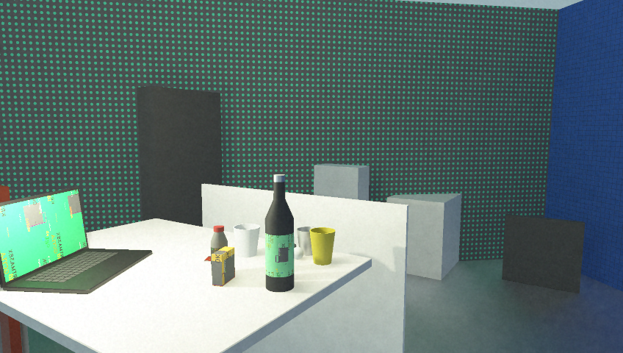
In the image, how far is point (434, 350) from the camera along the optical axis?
2.471 metres

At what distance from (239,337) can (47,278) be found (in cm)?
64.4

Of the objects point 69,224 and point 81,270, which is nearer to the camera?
point 81,270

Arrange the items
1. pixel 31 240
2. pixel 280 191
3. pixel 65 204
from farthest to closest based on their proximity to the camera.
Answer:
1. pixel 65 204
2. pixel 31 240
3. pixel 280 191

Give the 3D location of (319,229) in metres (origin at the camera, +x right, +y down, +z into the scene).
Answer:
(0.025, 0.172, 1.324)

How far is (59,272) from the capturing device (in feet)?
3.815

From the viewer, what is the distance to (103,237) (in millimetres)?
1583

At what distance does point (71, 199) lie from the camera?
134.2 cm

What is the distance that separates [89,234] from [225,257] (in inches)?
33.22

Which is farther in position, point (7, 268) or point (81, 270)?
point (81, 270)

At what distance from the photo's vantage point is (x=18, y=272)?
3.639 feet

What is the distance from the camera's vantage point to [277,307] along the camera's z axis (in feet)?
3.174

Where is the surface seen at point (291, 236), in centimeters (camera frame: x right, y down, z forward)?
(-5.2, 15.5, 106.0)

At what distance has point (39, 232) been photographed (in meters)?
1.194

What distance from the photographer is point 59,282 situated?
3.579ft

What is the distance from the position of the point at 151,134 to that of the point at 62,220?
1406 mm

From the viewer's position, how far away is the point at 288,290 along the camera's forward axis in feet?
3.503

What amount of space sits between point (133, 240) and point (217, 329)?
832 mm

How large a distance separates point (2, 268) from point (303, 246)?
0.829m

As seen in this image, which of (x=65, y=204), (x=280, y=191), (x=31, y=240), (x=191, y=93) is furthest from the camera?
(x=191, y=93)

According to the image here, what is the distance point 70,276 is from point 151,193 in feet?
5.230

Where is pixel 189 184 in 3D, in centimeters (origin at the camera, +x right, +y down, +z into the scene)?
(-85.3, 5.9, 285.9)

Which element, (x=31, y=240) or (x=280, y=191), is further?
(x=31, y=240)
